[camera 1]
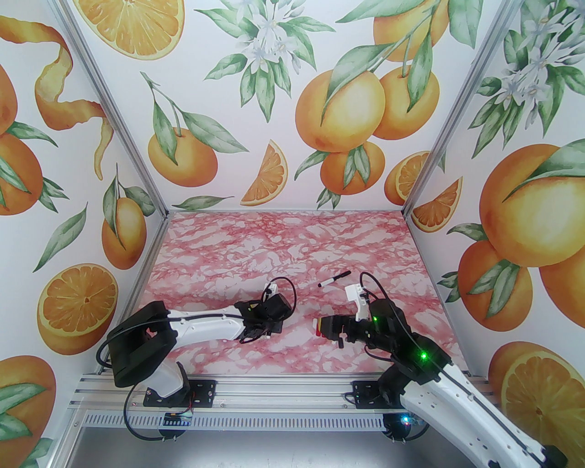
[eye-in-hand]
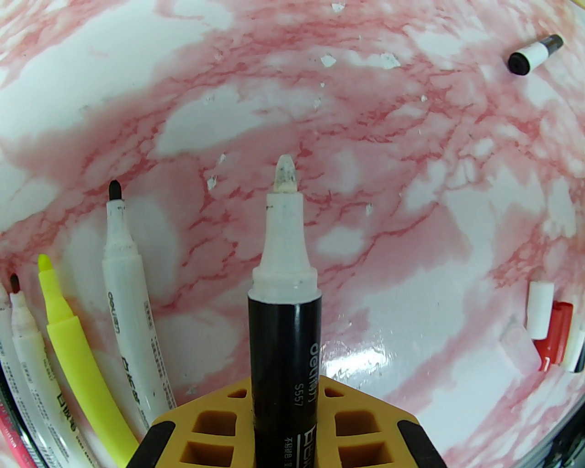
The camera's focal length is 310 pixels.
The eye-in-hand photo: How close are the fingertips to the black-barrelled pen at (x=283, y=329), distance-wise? 4.8 centimeters
